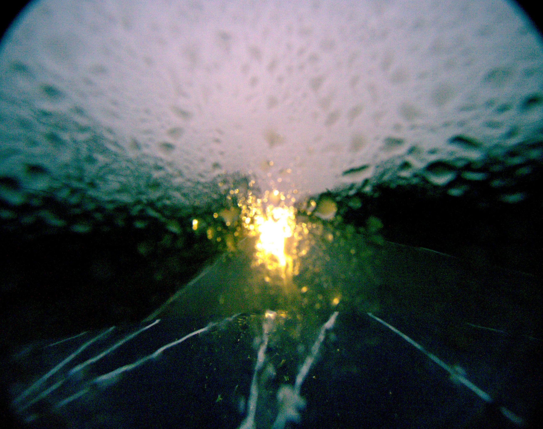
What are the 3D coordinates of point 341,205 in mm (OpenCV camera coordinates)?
(11854, -1845, 32526)

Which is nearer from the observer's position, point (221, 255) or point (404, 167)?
point (221, 255)

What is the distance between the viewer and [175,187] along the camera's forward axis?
40.1 metres

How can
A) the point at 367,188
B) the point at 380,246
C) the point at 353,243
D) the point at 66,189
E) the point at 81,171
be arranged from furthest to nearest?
1. the point at 66,189
2. the point at 81,171
3. the point at 367,188
4. the point at 353,243
5. the point at 380,246

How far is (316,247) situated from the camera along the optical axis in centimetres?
952

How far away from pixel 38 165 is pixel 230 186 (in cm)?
3937

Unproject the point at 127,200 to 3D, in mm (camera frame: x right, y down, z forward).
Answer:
(-26500, -2916, 34719)

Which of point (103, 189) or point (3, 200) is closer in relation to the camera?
point (3, 200)

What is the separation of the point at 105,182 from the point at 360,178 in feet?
148

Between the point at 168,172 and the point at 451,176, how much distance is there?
40.9 metres

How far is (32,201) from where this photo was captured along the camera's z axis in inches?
211

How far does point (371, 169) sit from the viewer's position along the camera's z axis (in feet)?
68.0

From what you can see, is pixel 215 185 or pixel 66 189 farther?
pixel 215 185

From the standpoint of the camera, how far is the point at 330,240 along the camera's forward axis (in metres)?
11.6

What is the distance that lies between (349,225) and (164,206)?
1590 inches

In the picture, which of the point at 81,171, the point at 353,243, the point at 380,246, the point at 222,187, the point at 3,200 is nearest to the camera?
the point at 3,200

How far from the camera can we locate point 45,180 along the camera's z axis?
3079cm

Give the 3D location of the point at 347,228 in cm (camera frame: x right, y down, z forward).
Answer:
(784, 128, 1989)

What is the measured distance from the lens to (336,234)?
46.3ft

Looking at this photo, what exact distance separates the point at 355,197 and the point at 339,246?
63.1 ft

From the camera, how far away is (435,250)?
772 centimetres

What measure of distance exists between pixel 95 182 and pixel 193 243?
27.2 meters

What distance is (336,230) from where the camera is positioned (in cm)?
1741
